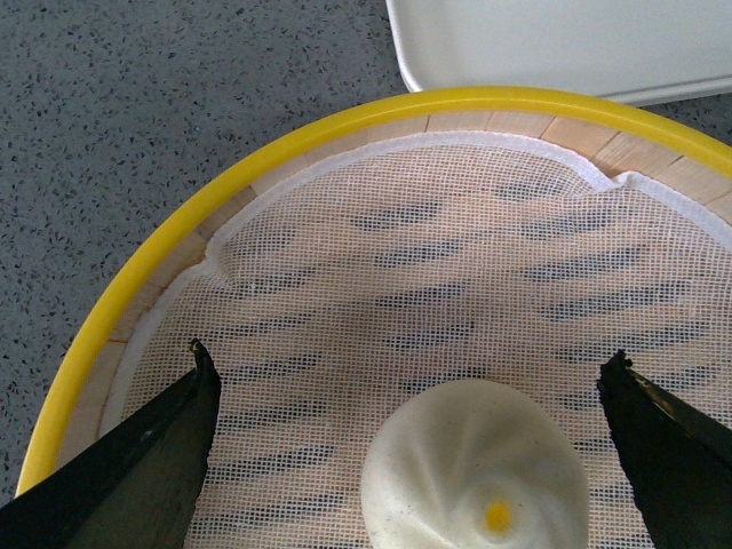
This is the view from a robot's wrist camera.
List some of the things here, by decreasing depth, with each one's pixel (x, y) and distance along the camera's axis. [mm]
white plastic tray: [631, 52]; 191 mm
white mesh cloth: [370, 278]; 145 mm
round yellow-rimmed tray: [615, 138]; 124 mm
white dough bun: [431, 472]; 104 mm

